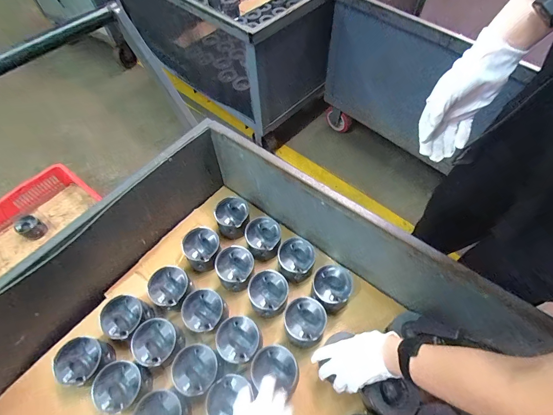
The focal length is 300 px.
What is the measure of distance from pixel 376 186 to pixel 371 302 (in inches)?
31.35

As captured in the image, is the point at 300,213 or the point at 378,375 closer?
the point at 378,375

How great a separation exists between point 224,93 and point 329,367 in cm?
116.8

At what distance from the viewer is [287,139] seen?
5.131ft

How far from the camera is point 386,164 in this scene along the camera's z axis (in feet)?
4.77

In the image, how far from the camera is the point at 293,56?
4.024 ft

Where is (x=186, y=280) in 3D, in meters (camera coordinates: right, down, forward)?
(-0.206, 0.165, 0.684)

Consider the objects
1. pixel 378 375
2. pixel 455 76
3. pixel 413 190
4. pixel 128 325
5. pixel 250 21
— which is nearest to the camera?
pixel 455 76

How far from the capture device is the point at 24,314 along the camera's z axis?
0.58 meters

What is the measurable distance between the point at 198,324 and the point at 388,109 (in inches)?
43.55

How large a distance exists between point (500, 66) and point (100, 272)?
82.1 cm

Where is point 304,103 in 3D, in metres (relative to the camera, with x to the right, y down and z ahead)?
(0.137, -0.513, 1.476)

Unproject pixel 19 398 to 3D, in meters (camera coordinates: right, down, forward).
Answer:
(-0.490, 0.363, 0.571)

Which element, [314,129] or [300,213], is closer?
[300,213]

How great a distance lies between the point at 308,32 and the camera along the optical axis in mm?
1211

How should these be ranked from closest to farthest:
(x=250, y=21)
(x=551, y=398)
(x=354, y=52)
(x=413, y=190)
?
(x=551, y=398), (x=354, y=52), (x=413, y=190), (x=250, y=21)

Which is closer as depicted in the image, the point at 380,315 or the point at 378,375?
the point at 378,375

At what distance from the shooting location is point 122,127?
1.67 metres

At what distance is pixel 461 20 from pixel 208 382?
241.0 centimetres

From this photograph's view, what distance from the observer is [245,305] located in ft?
2.32

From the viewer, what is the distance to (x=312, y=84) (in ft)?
4.65

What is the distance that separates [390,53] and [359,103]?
24.1 centimetres

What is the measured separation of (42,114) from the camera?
1.48 m
